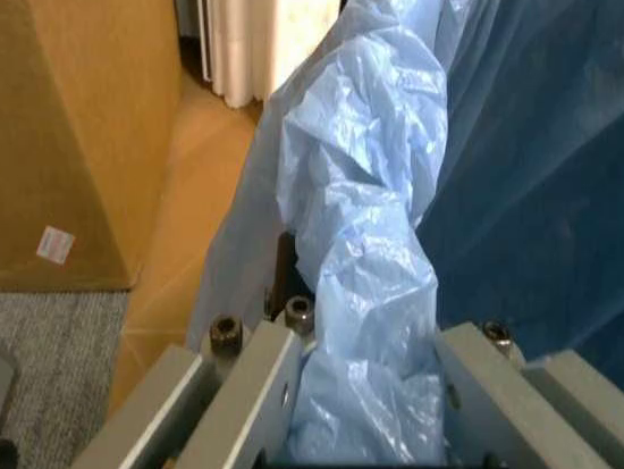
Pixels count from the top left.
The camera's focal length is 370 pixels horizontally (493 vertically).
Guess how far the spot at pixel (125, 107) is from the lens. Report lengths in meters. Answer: 0.396
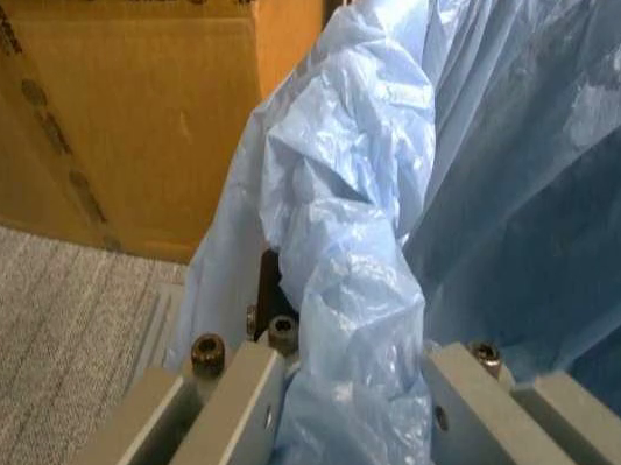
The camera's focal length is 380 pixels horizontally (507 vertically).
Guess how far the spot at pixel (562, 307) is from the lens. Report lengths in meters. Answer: 0.232
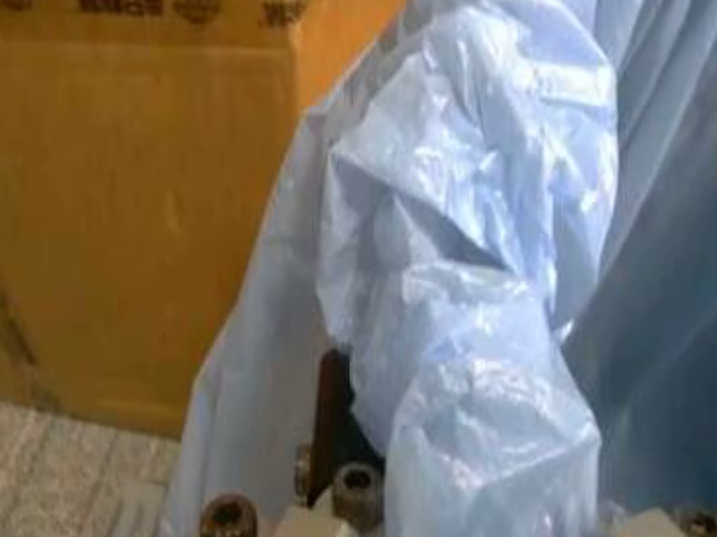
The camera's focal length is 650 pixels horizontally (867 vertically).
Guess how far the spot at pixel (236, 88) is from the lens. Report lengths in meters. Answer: 0.356
